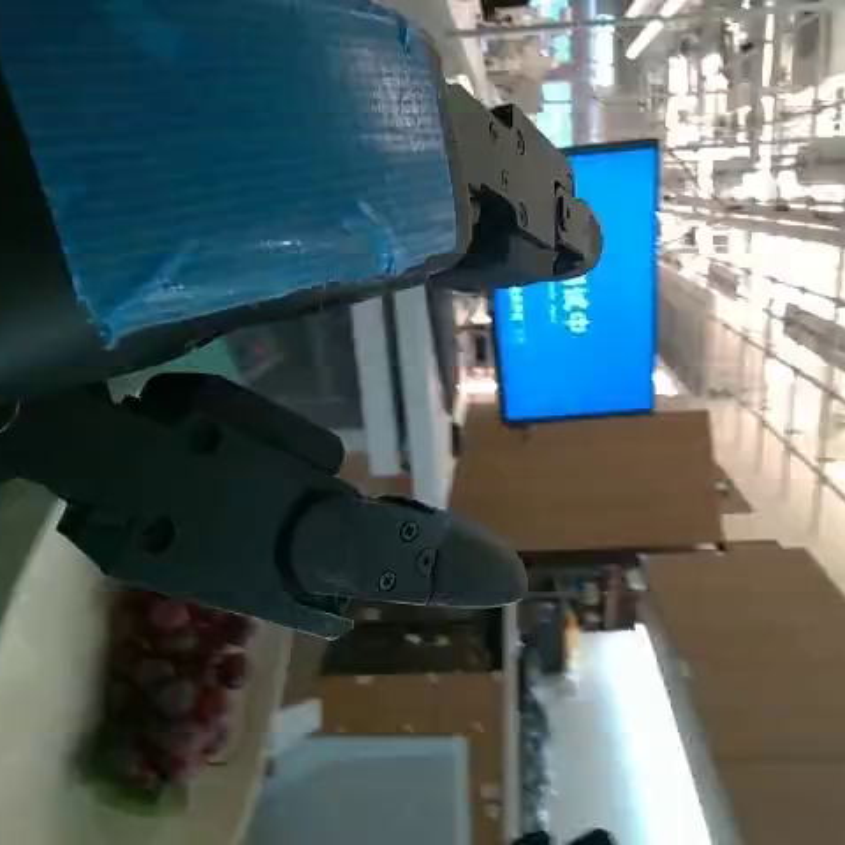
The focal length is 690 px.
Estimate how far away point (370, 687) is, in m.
2.76
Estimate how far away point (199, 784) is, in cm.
37.6
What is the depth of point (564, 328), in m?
1.46
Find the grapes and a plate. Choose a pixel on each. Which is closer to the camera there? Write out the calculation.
Grapes: pixel (173, 676), depth ≈ 33.6 cm
Plate: pixel (14, 706), depth ≈ 27.1 cm
Compare the depths: 27.1 < 33.6
Closer to the camera: plate
